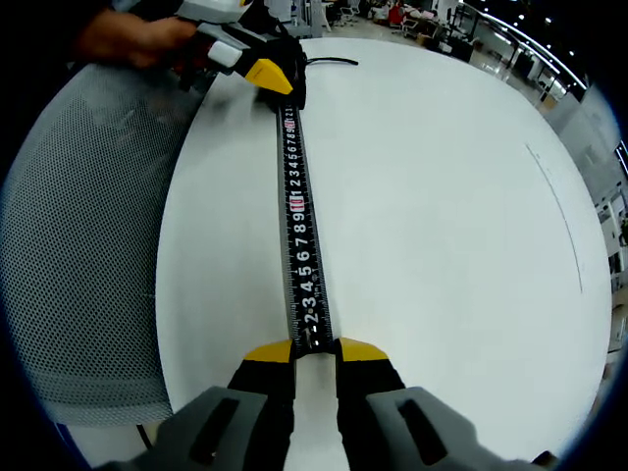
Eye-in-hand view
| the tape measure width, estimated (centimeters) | 2.3 |
